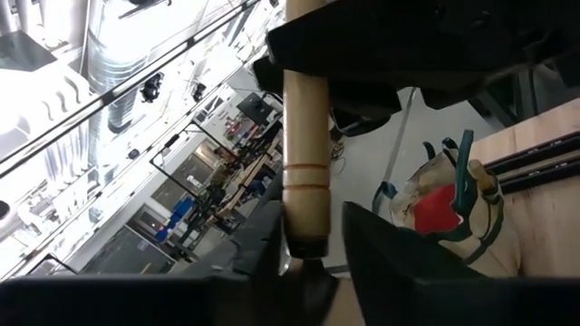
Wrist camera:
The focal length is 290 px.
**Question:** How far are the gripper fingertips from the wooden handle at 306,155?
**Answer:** 2.5cm in a straight line.

